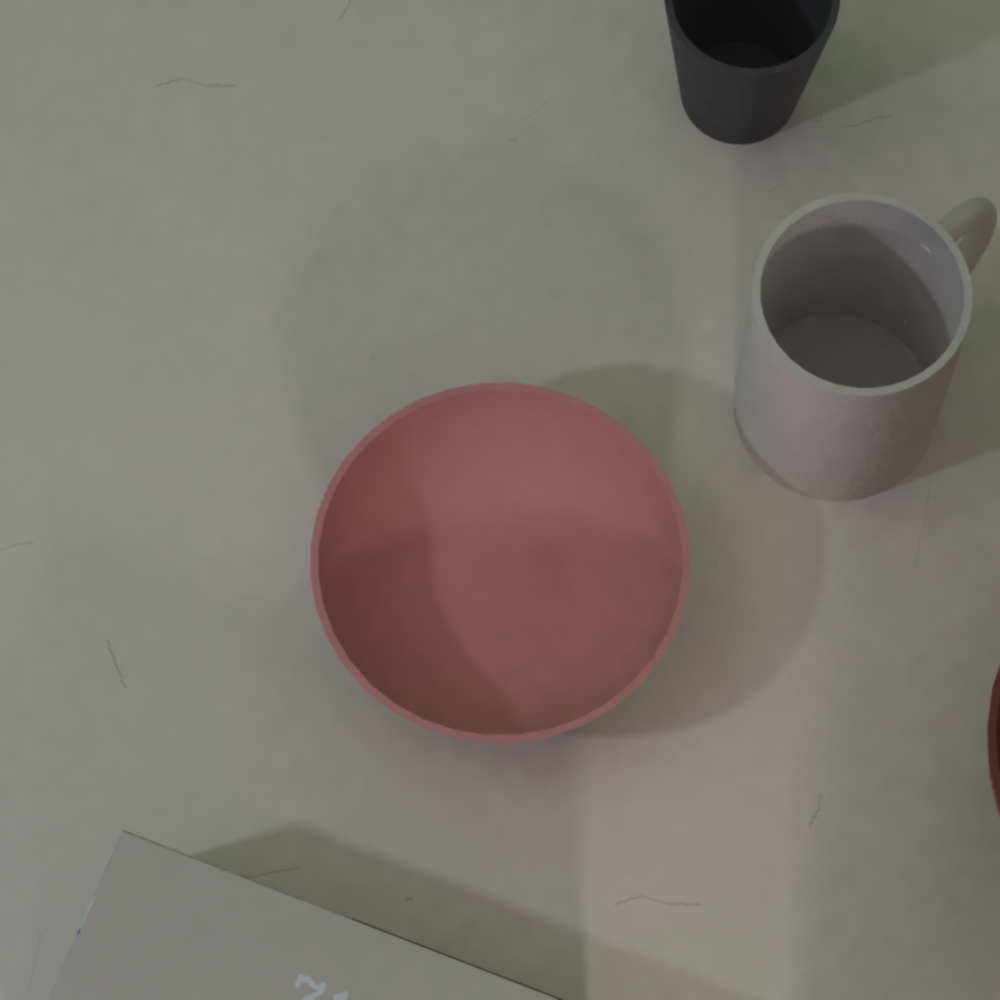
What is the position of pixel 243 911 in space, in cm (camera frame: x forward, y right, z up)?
(124.4, -9.0, -14.4)

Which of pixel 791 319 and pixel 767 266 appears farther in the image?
pixel 791 319

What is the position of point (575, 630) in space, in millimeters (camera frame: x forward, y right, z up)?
(1339, 28, -49)

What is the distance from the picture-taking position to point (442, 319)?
1.39 m

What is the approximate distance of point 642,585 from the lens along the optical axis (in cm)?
133.2

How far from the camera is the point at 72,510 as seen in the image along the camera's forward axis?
136.0 cm

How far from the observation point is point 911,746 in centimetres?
132.8

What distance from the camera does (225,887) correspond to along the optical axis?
1.25 m

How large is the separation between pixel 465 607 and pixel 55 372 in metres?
0.19

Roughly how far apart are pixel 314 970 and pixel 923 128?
0.43m

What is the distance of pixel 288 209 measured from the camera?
1.40 meters

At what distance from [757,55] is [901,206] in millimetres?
162

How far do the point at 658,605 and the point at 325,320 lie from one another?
0.18m

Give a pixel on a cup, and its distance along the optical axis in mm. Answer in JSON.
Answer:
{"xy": [746, 43], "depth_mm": 1422}

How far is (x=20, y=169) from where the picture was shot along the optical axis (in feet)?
4.62

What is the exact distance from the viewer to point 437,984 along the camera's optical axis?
123.5 centimetres

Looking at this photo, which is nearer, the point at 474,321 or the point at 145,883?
the point at 145,883
